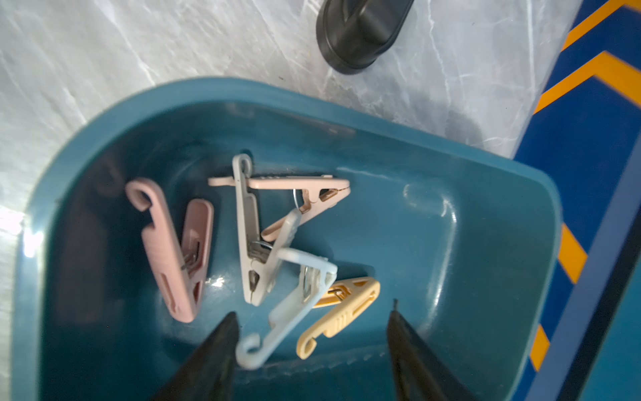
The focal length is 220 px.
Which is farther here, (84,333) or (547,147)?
(547,147)

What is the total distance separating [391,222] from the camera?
171 mm

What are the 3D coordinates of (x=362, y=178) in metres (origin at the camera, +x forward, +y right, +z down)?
(0.155, 0.034, -0.011)

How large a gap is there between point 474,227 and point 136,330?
9.00 inches

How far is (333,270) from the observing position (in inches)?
5.20

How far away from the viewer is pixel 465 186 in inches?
6.46

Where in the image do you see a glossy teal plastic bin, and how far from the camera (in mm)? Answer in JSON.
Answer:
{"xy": [451, 215], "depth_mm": 190}

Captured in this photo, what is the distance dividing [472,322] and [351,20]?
0.709 feet

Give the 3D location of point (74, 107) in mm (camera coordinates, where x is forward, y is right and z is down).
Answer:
(100, -106, -37)

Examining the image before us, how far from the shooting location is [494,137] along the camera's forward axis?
8.17 inches

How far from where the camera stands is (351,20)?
108 mm

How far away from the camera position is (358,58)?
0.412 feet

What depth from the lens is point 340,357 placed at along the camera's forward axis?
0.170 metres

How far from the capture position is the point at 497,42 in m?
0.189

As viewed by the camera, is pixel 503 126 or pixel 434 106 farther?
pixel 503 126

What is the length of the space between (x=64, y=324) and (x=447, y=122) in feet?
0.762

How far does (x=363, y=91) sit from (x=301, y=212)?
0.086m

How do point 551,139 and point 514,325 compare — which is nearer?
point 514,325
